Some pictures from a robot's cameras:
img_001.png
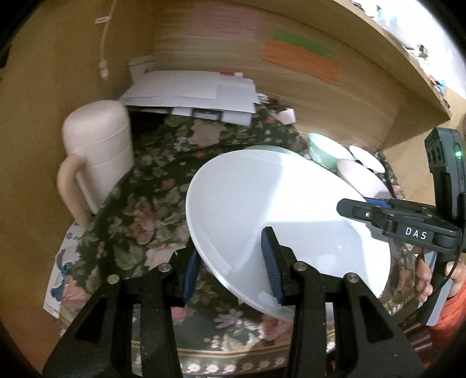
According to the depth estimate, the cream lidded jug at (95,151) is 13 cm from the camera.
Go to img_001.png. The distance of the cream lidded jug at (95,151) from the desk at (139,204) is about 10 cm.
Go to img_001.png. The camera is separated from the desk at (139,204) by 21 cm.
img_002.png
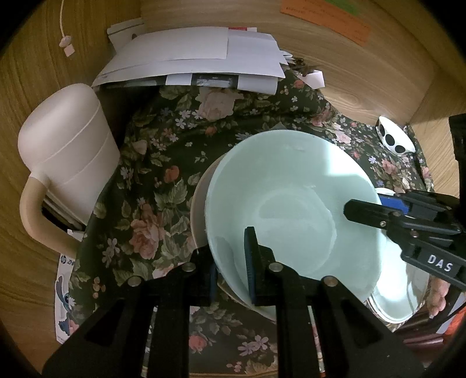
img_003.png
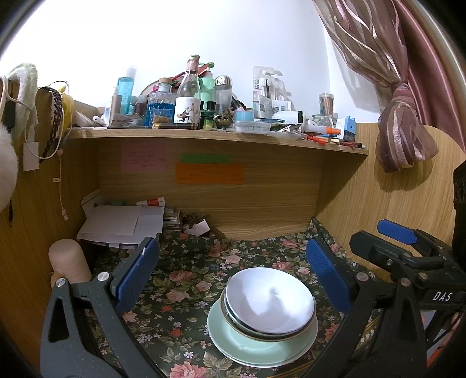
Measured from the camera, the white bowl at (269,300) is 27 cm away.
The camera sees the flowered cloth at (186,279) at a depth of 38 cm.
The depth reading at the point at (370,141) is 39 cm.
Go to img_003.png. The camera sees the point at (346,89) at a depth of 49 cm.
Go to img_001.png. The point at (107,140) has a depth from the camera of 14 cm.
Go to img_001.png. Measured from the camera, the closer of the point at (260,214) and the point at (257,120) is the point at (260,214).
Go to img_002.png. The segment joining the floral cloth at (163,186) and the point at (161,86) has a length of 12 cm.
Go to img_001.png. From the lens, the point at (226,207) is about 14 cm away.
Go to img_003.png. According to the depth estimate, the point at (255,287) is 29 cm from the camera.
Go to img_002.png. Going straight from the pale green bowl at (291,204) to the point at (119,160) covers 16 cm.
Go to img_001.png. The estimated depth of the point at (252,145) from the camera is 36 cm.
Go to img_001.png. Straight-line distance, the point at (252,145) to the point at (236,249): 27 cm.
